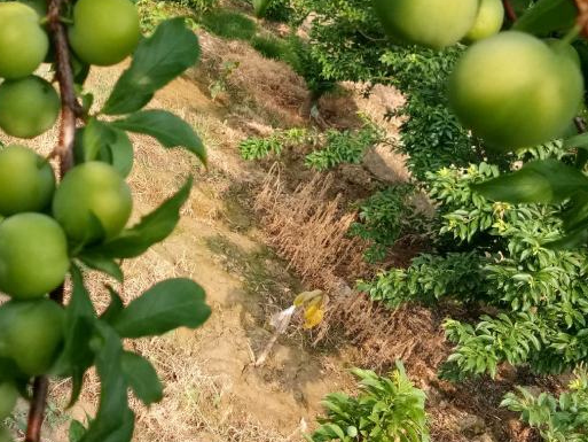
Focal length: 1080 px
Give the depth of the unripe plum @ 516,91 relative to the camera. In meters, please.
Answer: 0.325 meters
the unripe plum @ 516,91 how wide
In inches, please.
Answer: 1.4 inches
